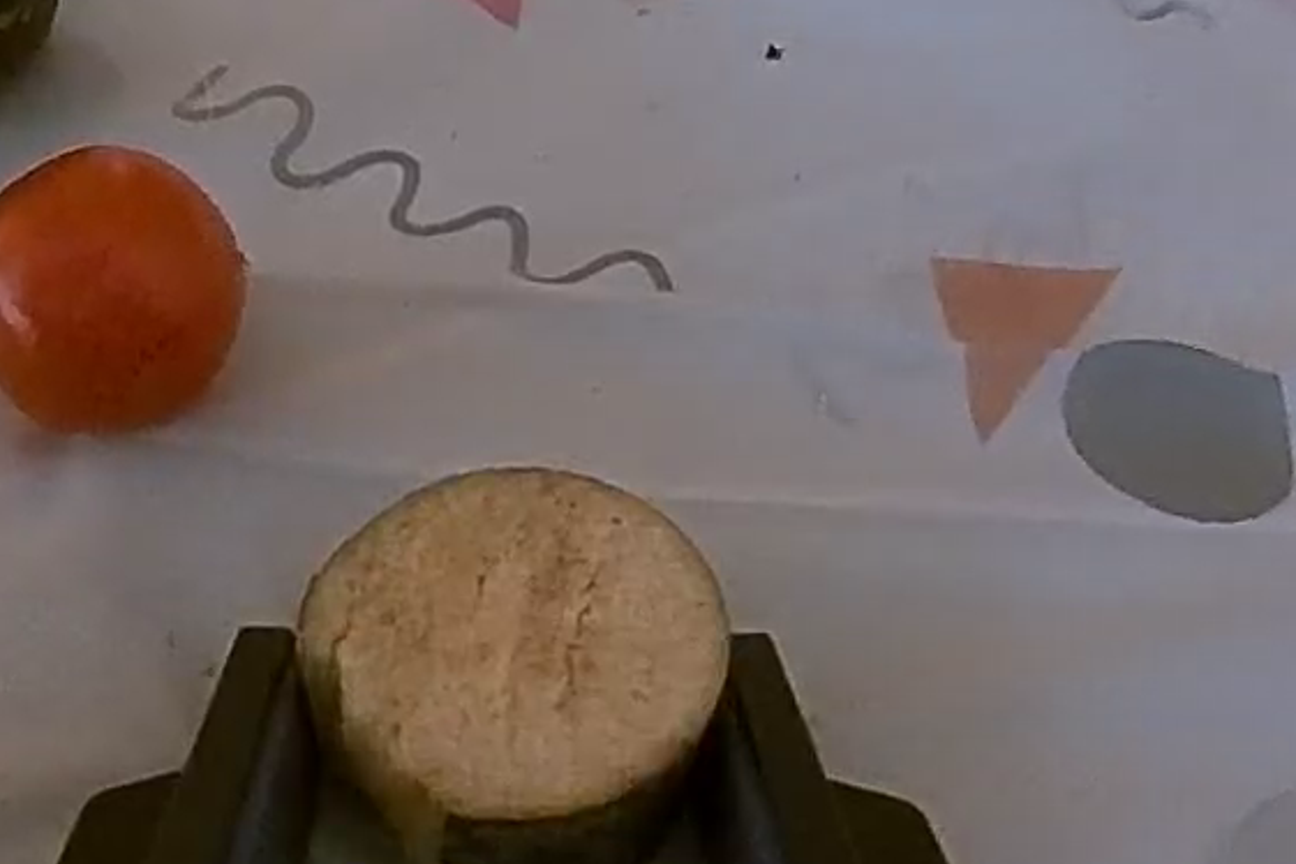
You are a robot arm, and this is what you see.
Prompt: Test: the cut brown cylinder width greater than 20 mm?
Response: yep

